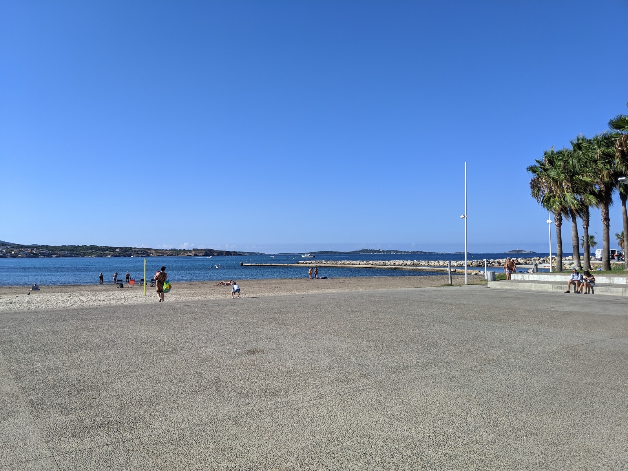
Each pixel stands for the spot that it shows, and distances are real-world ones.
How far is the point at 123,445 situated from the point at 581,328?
9686mm

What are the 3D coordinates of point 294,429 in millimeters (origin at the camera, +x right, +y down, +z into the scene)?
(-184, 1795, 4348)

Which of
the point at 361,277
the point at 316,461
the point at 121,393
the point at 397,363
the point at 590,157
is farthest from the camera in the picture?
the point at 361,277

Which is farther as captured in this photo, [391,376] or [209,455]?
[391,376]

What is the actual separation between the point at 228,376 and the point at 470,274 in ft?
207

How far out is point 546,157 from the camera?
117 feet

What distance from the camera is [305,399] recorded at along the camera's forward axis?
17.1ft

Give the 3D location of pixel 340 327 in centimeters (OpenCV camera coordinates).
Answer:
(59, 202, 1031)

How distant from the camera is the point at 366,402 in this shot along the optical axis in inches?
201

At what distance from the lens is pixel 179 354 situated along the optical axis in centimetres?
762

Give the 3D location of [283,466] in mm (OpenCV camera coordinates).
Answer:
(-238, 1783, 3627)

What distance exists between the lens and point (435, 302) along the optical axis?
1577 centimetres

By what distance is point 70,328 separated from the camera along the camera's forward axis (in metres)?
10.3

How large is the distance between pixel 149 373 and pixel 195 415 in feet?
6.57

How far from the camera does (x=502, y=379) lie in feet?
19.7

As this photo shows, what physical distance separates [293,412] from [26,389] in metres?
3.40

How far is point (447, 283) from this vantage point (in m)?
36.1

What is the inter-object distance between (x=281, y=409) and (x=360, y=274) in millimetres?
71553

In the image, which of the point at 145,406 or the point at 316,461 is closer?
the point at 316,461

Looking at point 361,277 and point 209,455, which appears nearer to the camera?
point 209,455

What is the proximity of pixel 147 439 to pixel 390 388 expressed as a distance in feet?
9.21

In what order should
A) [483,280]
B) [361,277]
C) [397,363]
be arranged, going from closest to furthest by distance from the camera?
[397,363]
[483,280]
[361,277]

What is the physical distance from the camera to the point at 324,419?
459 centimetres
